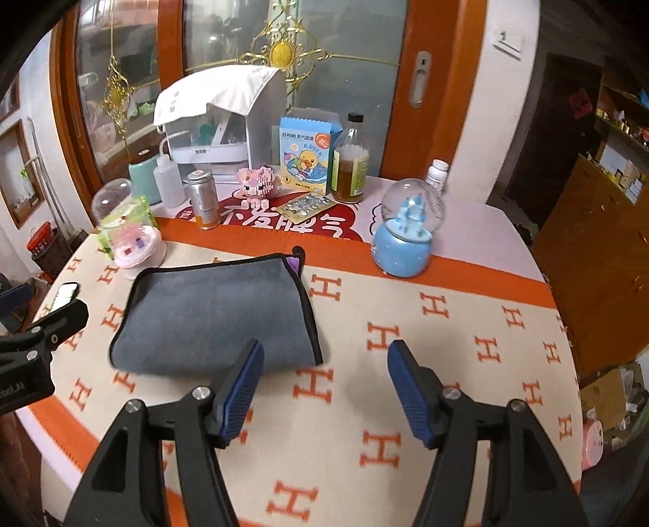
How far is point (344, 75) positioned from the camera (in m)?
0.47

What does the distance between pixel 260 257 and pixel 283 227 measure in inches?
4.23

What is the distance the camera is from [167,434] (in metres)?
0.06

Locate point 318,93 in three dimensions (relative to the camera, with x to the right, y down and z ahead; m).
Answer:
(-0.020, -0.490, 0.524)

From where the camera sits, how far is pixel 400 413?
0.849ft

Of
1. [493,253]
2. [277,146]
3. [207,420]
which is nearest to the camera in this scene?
[207,420]

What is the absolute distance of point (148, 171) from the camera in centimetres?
44.1

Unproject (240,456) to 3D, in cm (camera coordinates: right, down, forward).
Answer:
(-9.4, 19.8, 21.2)

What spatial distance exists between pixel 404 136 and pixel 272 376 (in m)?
0.64

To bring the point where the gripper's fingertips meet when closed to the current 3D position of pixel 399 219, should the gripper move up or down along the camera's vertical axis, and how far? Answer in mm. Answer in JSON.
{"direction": "up", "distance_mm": 126}

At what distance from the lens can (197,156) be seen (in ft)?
1.61

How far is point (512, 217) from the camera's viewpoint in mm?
2086

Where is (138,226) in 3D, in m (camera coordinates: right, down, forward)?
(-0.319, -0.089, 0.328)

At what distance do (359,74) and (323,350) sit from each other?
25.03 inches

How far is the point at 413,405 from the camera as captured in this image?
86 millimetres

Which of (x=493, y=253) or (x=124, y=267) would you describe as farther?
(x=493, y=253)

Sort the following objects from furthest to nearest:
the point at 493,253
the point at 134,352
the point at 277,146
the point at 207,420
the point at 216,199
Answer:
1. the point at 277,146
2. the point at 493,253
3. the point at 216,199
4. the point at 134,352
5. the point at 207,420

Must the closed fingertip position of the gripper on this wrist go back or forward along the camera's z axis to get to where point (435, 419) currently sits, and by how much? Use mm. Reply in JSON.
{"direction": "back", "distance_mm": 59}

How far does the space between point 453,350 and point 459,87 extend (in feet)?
1.97

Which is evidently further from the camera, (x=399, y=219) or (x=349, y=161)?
(x=349, y=161)

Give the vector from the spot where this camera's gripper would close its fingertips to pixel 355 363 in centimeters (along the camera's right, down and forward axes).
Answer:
(3.7, 7.1, 17.2)

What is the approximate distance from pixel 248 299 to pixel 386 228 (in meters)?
0.23

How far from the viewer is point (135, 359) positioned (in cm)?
24.3

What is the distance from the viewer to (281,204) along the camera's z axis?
20.47 inches

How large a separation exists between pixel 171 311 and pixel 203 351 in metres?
0.10

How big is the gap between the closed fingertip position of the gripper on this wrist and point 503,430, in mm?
96

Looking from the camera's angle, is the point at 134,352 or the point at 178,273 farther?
the point at 178,273
